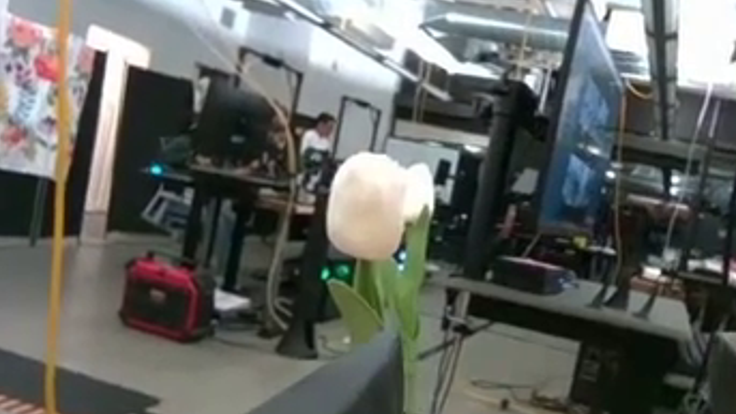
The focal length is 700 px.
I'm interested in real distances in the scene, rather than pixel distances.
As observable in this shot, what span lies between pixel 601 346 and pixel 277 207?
12.922 ft

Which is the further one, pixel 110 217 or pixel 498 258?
pixel 110 217

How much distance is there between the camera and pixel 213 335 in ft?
14.934

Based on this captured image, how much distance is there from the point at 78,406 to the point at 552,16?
3.930 metres

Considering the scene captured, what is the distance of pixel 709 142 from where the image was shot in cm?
460.3

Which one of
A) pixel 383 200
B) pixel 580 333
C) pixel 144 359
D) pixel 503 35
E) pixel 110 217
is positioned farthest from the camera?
pixel 110 217

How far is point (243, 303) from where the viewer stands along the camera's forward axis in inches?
191.27

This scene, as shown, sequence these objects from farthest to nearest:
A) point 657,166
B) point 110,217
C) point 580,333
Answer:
point 110,217, point 657,166, point 580,333

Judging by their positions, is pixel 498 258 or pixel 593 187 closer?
pixel 498 258

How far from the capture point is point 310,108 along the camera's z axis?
18.943 ft

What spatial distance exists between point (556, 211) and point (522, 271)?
0.445 feet

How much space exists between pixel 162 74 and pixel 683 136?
4.110 meters

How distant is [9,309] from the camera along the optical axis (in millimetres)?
4387

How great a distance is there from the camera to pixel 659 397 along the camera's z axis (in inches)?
46.07

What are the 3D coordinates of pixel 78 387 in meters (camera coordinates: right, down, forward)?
(-1.262, 0.808, 3.304)

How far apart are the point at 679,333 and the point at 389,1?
4761 mm

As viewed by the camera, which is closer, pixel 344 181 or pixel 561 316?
pixel 344 181

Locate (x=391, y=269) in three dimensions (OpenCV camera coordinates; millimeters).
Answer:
(12, 29, 322)

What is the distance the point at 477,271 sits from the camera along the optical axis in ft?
4.454

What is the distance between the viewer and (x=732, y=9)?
402.4 centimetres

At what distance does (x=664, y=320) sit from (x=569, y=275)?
9.07 inches

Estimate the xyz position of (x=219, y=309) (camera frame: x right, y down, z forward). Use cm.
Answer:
(-92.4, 67.0, 467.5)

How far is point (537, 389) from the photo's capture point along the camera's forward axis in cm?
419.2
